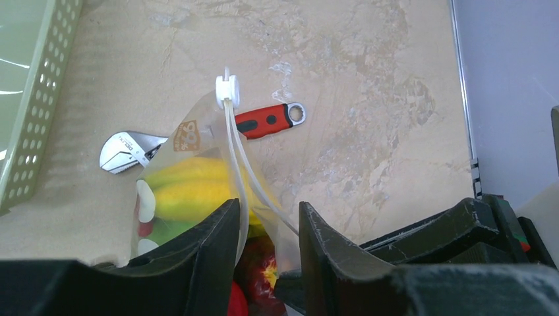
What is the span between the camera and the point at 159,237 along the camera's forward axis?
8.86 inches

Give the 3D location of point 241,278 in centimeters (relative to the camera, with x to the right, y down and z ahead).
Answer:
(-3.4, 9.6, 22.9)

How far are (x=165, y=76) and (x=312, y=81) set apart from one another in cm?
19.5

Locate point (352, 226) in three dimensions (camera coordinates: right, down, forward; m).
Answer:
(0.107, 0.104, 0.438)

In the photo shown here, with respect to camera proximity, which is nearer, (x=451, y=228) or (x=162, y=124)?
(x=451, y=228)

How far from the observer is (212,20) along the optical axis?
0.356 meters

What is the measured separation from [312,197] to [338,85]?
6.76 inches

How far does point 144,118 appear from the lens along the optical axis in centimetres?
32.9

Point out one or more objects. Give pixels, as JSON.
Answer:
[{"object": "zipper", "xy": [229, 138]}]

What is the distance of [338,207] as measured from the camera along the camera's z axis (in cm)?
42.9

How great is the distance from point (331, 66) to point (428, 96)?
0.652ft

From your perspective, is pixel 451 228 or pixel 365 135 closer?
pixel 451 228

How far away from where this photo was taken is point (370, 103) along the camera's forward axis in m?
0.447

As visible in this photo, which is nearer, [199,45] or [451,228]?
[451,228]

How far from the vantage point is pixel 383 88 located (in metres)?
0.457

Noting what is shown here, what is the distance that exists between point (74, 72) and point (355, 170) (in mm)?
379

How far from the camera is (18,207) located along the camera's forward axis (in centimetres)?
28.8

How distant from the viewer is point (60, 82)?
29.2 centimetres
